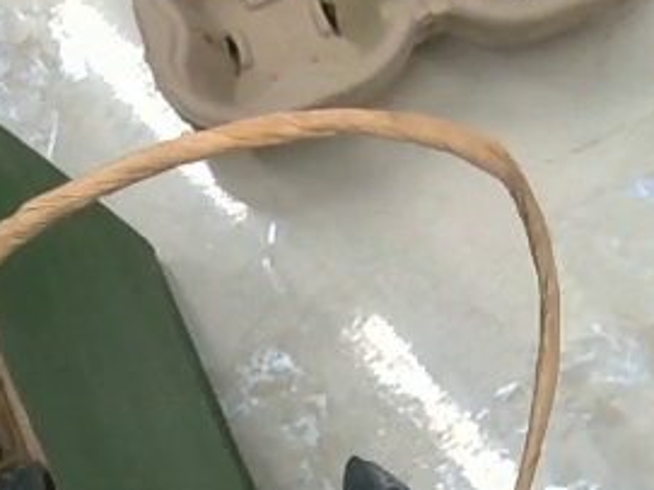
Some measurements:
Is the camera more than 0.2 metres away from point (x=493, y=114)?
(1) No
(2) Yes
2
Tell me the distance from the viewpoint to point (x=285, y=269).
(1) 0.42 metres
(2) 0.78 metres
1
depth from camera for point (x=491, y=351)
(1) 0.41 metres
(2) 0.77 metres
1
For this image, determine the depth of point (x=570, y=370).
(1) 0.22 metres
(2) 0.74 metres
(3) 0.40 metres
3
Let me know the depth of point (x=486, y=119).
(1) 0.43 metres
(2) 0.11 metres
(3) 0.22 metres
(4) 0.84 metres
1
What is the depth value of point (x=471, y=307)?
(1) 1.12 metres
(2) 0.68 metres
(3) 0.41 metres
3
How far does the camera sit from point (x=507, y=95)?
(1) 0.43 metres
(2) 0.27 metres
1
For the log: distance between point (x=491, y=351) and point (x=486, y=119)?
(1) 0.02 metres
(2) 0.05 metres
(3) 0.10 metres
3
